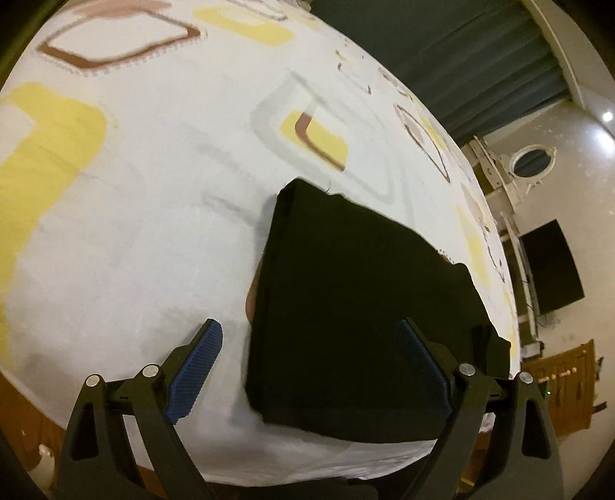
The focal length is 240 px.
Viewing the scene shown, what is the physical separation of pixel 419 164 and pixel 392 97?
36.6 cm

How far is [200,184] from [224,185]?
18 mm

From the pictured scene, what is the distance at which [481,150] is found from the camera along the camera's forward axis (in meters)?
2.09

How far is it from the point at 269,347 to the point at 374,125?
1.312 ft

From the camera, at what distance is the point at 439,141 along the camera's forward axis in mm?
800

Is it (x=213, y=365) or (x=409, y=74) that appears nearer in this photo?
(x=213, y=365)

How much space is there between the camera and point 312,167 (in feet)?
0.69

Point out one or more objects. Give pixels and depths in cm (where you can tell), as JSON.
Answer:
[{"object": "black pants", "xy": [358, 308]}, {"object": "patterned bedsheet", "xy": [135, 231], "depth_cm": 10.1}, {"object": "dark monitor", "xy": [554, 269]}]

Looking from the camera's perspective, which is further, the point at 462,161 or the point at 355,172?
the point at 462,161

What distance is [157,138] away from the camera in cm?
12.5

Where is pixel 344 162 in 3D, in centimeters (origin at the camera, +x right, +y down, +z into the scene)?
(3.9, -10.5, 24.9)

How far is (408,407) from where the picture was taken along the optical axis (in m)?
0.15

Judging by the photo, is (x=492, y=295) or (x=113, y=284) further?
(x=492, y=295)

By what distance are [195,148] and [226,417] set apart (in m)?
0.17

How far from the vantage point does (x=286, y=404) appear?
0.353 feet

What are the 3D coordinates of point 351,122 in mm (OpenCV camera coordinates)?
(63, -201, 311)

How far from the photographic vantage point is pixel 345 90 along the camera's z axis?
0.37 metres

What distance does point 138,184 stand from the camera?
0.11m
